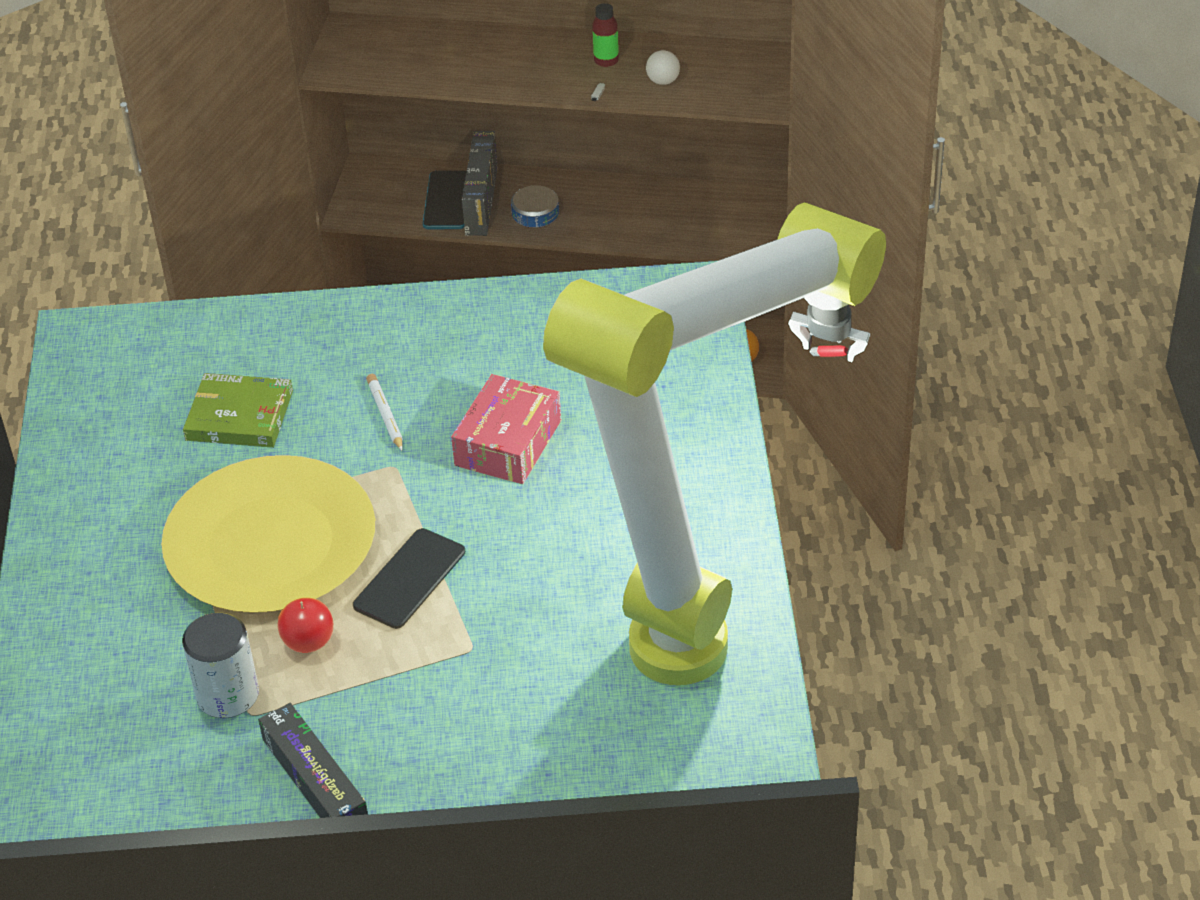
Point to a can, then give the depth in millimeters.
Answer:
(220, 665), 2726 millimeters

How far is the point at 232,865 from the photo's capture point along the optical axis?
2447 millimetres

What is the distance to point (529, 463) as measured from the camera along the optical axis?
10.012 ft

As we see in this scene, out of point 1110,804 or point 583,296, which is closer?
point 583,296

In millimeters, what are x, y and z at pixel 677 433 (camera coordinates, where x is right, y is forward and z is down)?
(100, 3105, -21)

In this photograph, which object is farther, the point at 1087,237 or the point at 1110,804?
the point at 1087,237

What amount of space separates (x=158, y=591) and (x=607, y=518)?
1.840 feet

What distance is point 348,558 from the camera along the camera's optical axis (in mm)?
2947

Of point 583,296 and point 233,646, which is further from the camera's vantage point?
point 233,646

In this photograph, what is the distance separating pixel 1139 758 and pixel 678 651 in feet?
4.231

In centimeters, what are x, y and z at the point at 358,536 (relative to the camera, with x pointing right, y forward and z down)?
(-29.9, 297.2, 10.7)

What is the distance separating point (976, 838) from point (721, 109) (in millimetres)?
1259

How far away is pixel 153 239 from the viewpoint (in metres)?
4.804

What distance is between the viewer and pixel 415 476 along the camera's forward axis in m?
3.067

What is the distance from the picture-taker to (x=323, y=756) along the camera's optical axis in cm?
270.4

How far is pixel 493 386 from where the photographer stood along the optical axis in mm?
3101

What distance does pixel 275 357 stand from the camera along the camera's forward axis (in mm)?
3236

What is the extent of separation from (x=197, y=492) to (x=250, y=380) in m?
0.209
